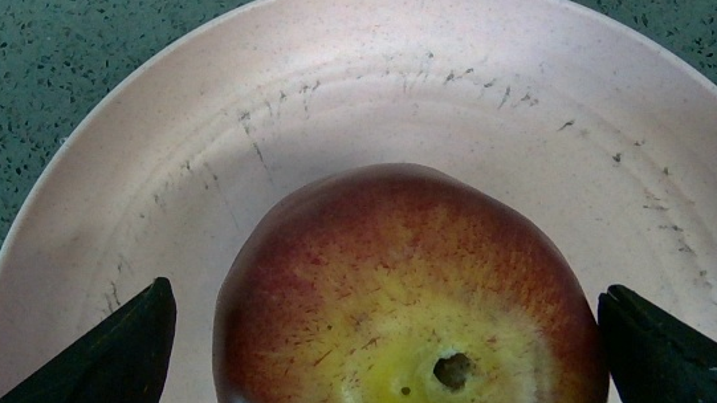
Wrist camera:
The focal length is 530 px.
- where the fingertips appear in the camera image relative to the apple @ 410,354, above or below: above
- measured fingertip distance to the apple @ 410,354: 0.021 m
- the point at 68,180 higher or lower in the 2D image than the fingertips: higher
